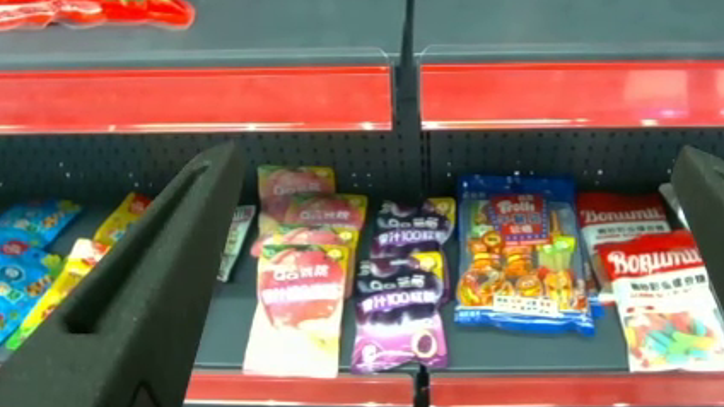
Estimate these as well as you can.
Any idea how wide the blue packet near x=525, y=265 is? [centimeters]
roughly 14.7 cm

Grasp planning: width of the purple packet near x=398, y=283? [centimeters]
roughly 9.5 cm

